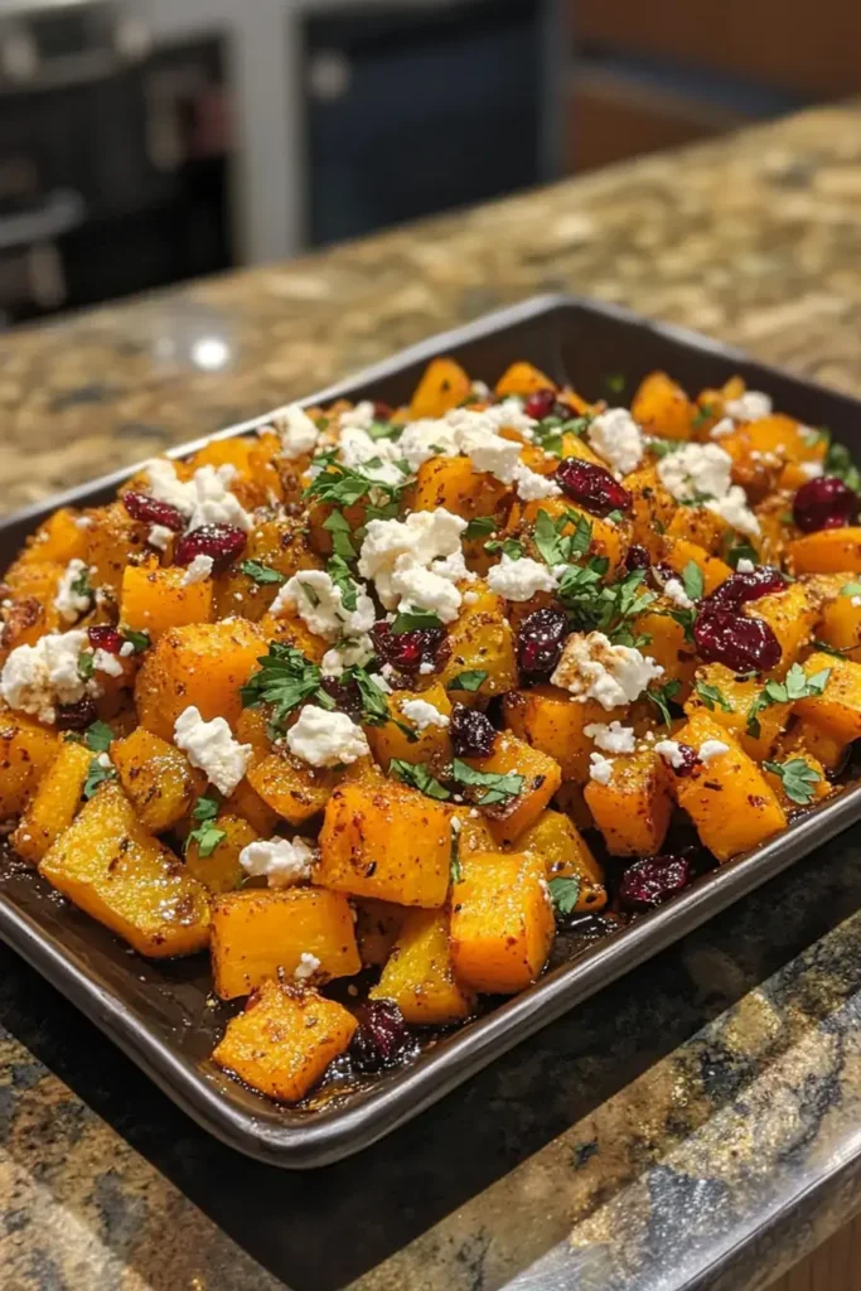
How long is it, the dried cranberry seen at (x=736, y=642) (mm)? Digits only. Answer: 19
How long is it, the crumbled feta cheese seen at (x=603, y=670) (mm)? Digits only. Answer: 21
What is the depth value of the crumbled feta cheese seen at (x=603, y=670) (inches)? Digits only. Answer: 17.3
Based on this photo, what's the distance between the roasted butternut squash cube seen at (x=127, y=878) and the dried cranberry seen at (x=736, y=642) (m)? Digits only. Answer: 0.133
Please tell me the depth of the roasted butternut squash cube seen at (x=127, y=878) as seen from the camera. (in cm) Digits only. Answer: 42.6
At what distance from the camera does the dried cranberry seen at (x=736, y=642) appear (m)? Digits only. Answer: 0.451
